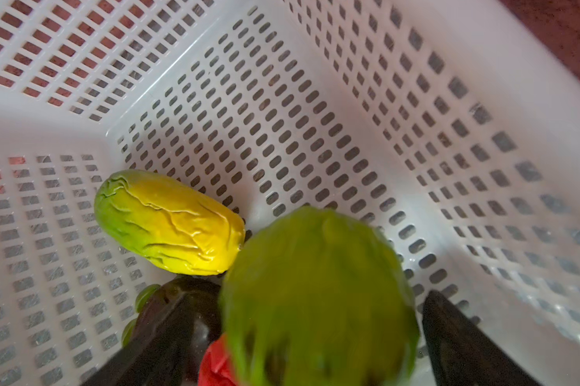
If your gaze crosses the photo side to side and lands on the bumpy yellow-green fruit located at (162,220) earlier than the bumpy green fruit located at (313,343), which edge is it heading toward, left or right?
Right

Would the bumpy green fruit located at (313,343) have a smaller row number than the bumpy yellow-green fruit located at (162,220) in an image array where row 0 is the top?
No

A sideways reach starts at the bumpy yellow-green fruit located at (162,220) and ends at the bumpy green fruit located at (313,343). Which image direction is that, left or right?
Right

